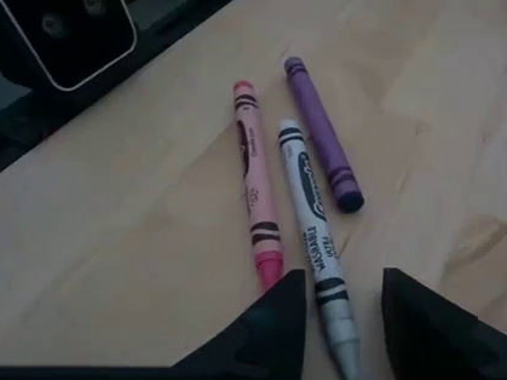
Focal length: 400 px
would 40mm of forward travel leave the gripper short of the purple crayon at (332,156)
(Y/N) N
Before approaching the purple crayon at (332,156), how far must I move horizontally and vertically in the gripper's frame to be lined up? Left by 0.003m and up by 0.031m
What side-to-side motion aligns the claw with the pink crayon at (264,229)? Left by 0.022m
